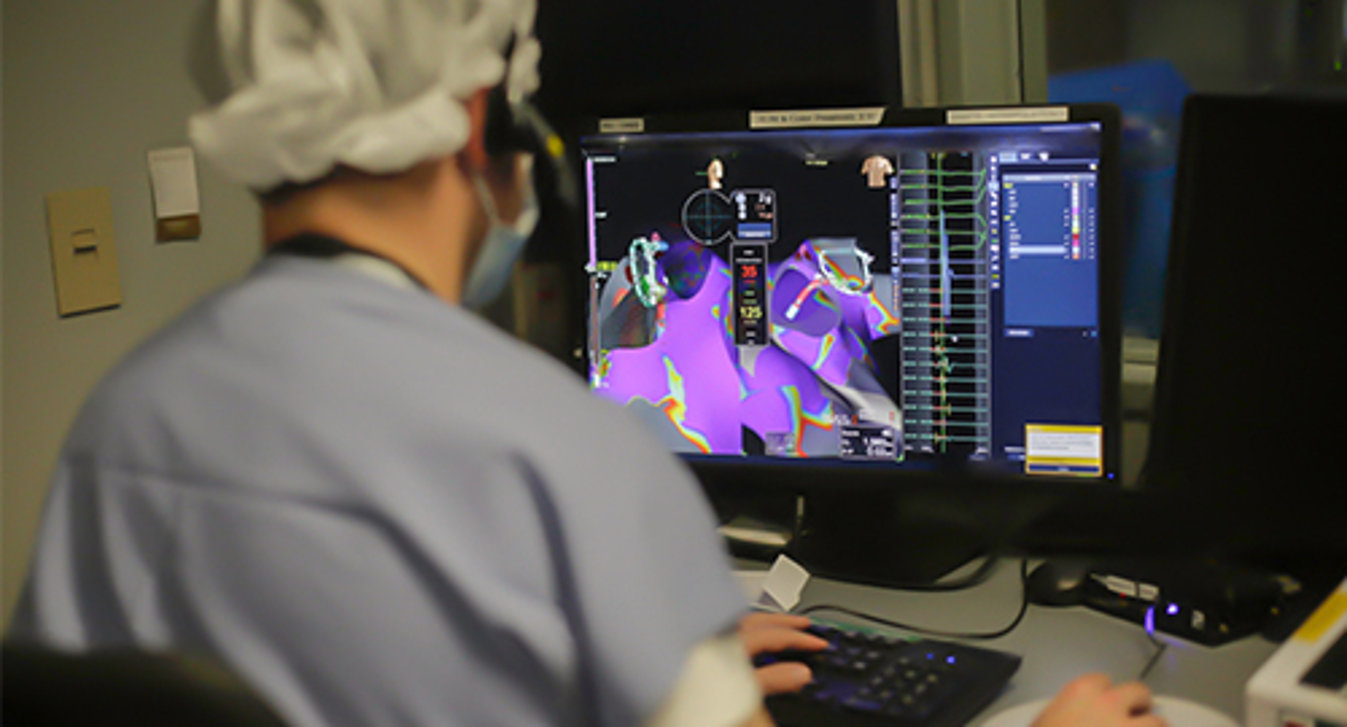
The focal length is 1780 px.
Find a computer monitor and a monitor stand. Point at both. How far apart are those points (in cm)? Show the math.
Computer monitor: at (860, 294), depth ≈ 155.4 cm
Monitor stand: at (882, 539), depth ≈ 163.5 cm
Gap across the image ≈ 22.3 cm
Depth gap = 163.5 - 155.4 = 8.1 cm
Distance = √(gap across the image² + depth gap²) = √(22.3² + 8.1²) = 23.7 cm
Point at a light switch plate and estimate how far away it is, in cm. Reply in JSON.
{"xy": [84, 249], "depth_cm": 170.7}
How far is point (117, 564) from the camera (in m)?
1.00
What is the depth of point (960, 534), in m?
1.66
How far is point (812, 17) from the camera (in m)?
1.61
